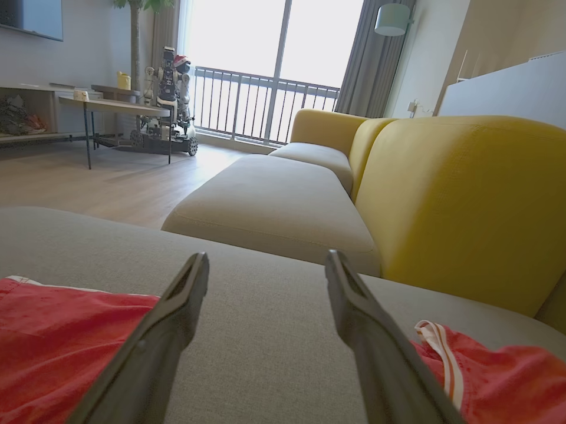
Prompt: Range to the spot at pixel x=112, y=22?
A) 5.99 m
B) 2.84 m
Response: B

Prompt: the spot at pixel x=102, y=235 vs the spot at pixel x=103, y=40, which is further away
A) the spot at pixel x=103, y=40
B) the spot at pixel x=102, y=235
Response: A

Prompt: what is distance of the spot at pixel x=210, y=67 to the camera
A) 3.54 m
B) 6.17 m
Response: A

Prompt: I want to know how far the spot at pixel x=32, y=69 is from the camera.
A) 1.18 m
B) 0.34 m
C) 2.18 m
D) 0.64 m
Response: C

